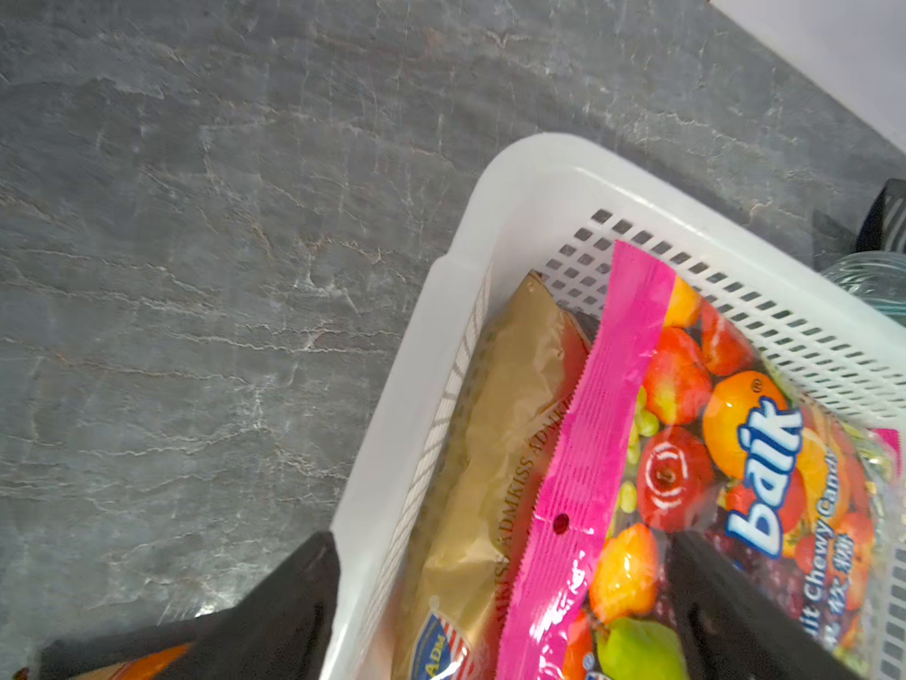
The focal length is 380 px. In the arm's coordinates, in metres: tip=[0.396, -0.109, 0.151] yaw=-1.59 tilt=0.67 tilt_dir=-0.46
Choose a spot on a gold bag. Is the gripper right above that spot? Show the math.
Gold bag: at (498, 423)
Spot straight below the gripper: (435, 470)
Offset right in the picture ≈ 0.026 m
Offset up in the picture ≈ 0.022 m
Picture right, in the arm's axes = (cos(yaw), sin(yaw)) = (cos(-1.59), sin(-1.59)) = (-0.019, -1.000)
Picture up, in the arm's axes = (-sin(yaw), cos(yaw)) = (1.000, -0.019)
Move = offset right * picture right + offset up * picture up = 0.026 * (-0.019, -1.000) + 0.022 * (1.000, -0.019) = (0.022, -0.026) m
Goal = tip + move = (0.396, -0.109) + (0.022, -0.026) = (0.418, -0.135) m
Length of the move = sqrt(0.022^2 + (-0.026)^2) = 0.034 m
Lined up (within 0.02 m)? 0.034 >= 0.02, so no
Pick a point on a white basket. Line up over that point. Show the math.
White basket: at (539, 171)
Spot straight below the gripper: (435, 470)
Offset right in the picture ≈ 0.024 m
Offset up in the picture ≈ 0.110 m
Picture right, in the arm's axes = (cos(yaw), sin(yaw)) = (cos(-1.59), sin(-1.59)) = (-0.019, -1.000)
Picture up, in the arm's axes = (-sin(yaw), cos(yaw)) = (1.000, -0.019)
Move = offset right * picture right + offset up * picture up = 0.024 * (-0.019, -1.000) + 0.110 * (1.000, -0.019) = (0.110, -0.026) m
Goal = tip + move = (0.396, -0.109) + (0.110, -0.026) = (0.506, -0.135) m
Length of the move = sqrt(0.110^2 + (-0.026)^2) = 0.113 m
Lined up before the move (within 0.02 m)? 0.113 >= 0.02, so no
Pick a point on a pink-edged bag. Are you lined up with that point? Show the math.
Pink-edged bag: at (598, 441)
Spot straight below the gripper: (435, 470)
Offset right in the picture ≈ 0.058 m
Offset up in the picture ≈ 0.017 m
Picture right, in the arm's axes = (cos(yaw), sin(yaw)) = (cos(-1.59), sin(-1.59)) = (-0.019, -1.000)
Picture up, in the arm's axes = (-sin(yaw), cos(yaw)) = (1.000, -0.019)
Move = offset right * picture right + offset up * picture up = 0.058 * (-0.019, -1.000) + 0.017 * (1.000, -0.019) = (0.016, -0.058) m
Goal = tip + move = (0.396, -0.109) + (0.016, -0.058) = (0.412, -0.167) m
Length of the move = sqrt(0.016^2 + (-0.058)^2) = 0.060 m
Lined up (within 0.02 m)? 0.060 >= 0.02, so no
